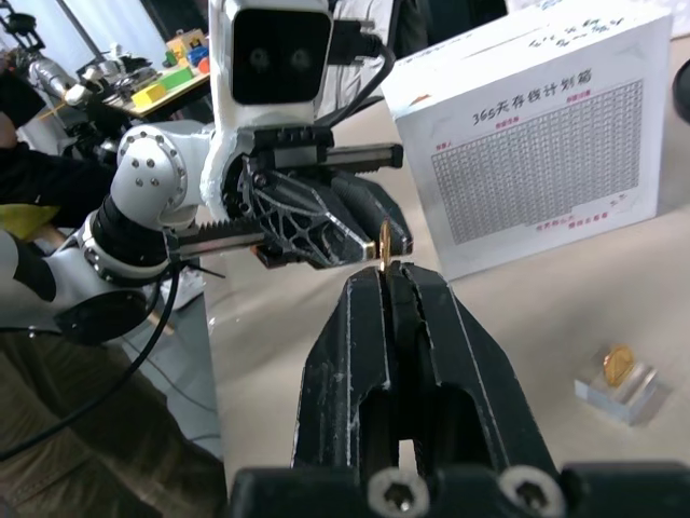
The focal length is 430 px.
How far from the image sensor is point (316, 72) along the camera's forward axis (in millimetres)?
183

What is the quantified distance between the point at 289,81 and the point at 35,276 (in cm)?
23.4

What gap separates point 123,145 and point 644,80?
32.0 cm

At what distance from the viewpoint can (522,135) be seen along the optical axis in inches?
10.52

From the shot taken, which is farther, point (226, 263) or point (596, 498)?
point (226, 263)

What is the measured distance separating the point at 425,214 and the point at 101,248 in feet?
0.762

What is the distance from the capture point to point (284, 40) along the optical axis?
16.9 centimetres

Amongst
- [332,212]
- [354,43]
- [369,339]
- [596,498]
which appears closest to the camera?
[596,498]

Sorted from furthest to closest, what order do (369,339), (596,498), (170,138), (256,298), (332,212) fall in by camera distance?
(256,298) → (170,138) → (332,212) → (369,339) → (596,498)

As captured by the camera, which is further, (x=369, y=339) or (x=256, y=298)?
(x=256, y=298)

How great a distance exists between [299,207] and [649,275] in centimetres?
26.5

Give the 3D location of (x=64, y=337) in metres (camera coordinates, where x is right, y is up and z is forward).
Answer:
(-0.212, -0.061, 0.325)

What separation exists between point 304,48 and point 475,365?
0.508 ft

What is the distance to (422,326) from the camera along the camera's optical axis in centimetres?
7.1

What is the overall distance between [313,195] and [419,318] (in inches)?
3.61

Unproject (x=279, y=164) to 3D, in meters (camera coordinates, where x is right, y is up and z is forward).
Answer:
(-0.026, 0.041, 0.185)

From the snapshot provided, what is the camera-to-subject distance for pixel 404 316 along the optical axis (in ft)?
0.239

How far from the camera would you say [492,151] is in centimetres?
27.4

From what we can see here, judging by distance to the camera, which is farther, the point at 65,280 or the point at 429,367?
the point at 65,280

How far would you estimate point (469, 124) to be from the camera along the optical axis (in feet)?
0.869

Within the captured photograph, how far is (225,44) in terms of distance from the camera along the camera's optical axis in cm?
16.5

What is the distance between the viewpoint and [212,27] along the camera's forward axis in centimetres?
17.0

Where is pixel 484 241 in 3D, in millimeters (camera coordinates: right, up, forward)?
(109, 13, 318)
